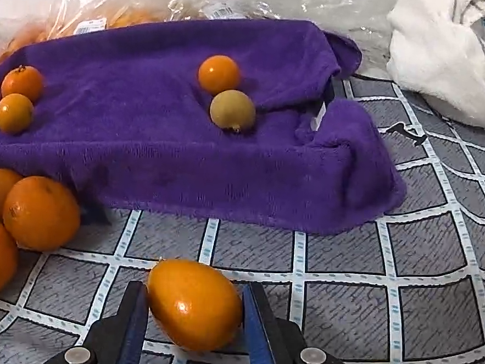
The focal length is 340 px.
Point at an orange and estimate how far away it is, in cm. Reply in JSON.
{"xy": [195, 306], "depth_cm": 10.8}
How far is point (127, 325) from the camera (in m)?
0.091
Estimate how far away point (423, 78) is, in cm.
19.8
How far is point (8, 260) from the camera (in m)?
0.150
